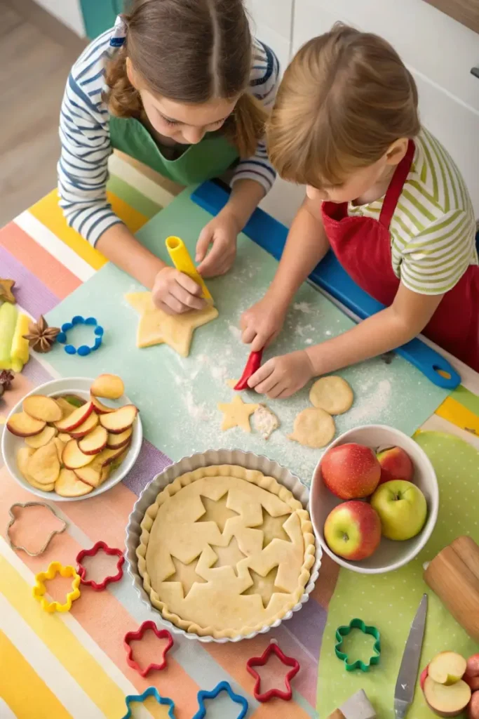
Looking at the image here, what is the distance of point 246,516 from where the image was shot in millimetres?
985

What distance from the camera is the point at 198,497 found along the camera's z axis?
1000 mm

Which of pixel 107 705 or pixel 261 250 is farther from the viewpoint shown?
pixel 261 250

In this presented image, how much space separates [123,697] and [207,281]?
0.67 metres

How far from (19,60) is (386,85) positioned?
183cm

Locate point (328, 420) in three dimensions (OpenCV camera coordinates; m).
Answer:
(0.14, 0.10, 1.06)

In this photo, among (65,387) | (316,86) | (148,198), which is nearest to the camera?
(316,86)

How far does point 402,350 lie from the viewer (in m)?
1.11

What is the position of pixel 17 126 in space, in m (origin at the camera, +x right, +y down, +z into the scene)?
(-0.70, -0.73, 2.12)

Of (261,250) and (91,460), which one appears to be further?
(261,250)

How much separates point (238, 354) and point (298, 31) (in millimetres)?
976

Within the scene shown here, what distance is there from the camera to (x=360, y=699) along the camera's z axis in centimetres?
87

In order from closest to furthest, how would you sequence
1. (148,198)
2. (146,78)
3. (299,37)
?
(146,78) < (148,198) < (299,37)

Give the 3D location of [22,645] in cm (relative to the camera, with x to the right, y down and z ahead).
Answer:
(-30, 39, 93)

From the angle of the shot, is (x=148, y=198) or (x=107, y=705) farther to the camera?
(x=148, y=198)

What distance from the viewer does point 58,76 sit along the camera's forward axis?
2195 mm

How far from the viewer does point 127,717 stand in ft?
2.90

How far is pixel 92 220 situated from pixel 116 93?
0.23 meters

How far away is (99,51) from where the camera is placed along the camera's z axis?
1.08 metres

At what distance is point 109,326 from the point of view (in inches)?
45.8

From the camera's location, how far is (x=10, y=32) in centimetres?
227

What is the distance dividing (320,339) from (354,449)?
256 millimetres

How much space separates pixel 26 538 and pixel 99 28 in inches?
63.9
